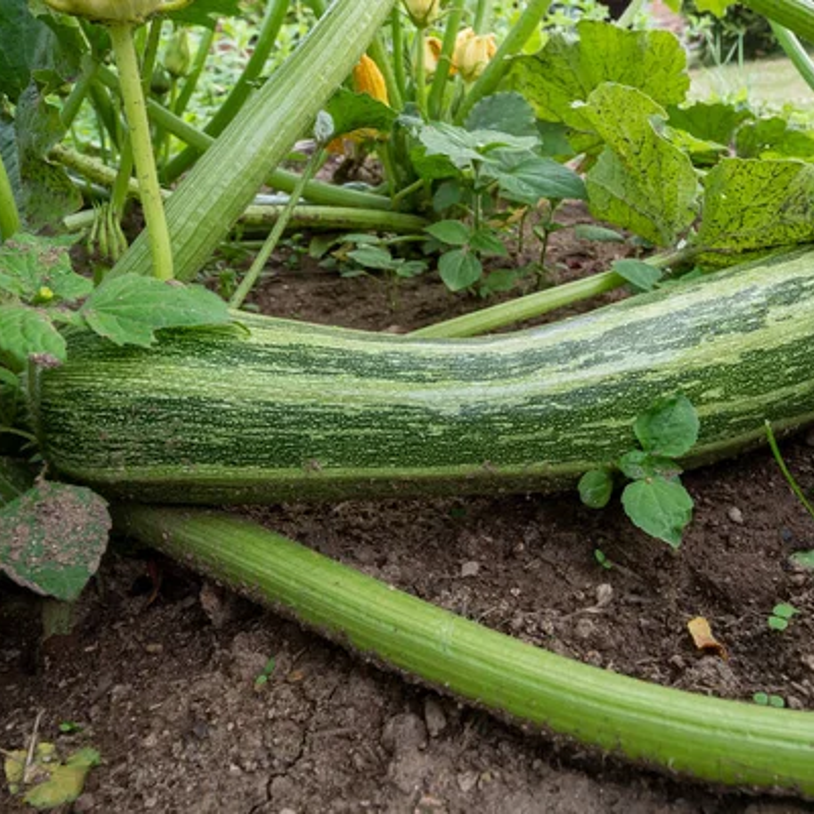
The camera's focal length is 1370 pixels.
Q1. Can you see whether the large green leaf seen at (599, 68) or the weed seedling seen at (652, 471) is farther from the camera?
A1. large green leaf

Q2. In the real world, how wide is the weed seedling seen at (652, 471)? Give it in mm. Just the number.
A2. 47

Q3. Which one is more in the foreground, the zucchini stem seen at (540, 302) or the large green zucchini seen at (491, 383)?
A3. large green zucchini

